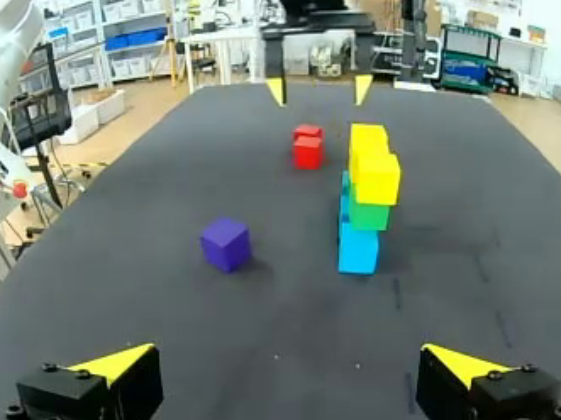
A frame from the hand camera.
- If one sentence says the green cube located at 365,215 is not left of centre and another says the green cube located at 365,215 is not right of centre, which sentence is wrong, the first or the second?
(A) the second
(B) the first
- A
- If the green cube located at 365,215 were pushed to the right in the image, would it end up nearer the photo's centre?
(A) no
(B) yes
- A
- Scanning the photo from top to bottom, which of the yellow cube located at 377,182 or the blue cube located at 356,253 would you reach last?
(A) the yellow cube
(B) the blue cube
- B
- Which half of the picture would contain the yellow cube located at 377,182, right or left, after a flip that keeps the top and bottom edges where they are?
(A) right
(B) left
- B
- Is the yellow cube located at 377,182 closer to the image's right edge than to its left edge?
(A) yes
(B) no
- A
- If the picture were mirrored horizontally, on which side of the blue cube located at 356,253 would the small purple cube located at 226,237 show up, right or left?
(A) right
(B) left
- A
